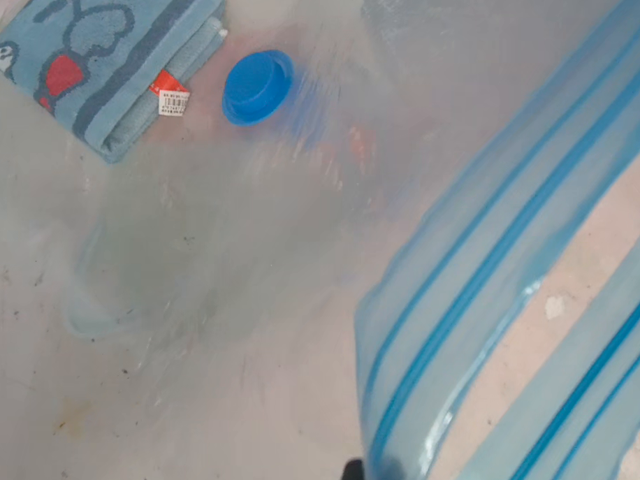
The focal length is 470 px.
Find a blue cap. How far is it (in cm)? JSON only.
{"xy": [258, 80], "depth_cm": 30.6}
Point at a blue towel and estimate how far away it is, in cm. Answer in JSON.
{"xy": [119, 19], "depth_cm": 35.1}
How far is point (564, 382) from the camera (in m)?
0.243
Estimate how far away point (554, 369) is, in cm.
24.6
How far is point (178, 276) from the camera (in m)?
0.290
